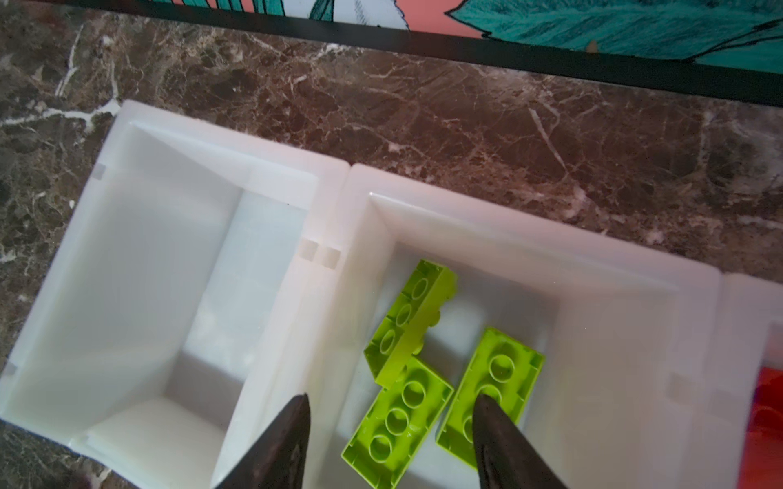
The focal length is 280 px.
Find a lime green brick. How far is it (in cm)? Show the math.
Position in the image: (406, 410)
Endpoints: (370, 407), (423, 440)
Apparent span = √((423 - 370)² + (440 - 407)²) = 62 px
True span ≈ 3.1 cm
Depth = focal length · true span / apparent span = 280 · 3.1 / 62 = 14.0 cm
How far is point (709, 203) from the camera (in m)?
0.149
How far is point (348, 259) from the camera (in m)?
0.102
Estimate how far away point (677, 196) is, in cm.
15.3
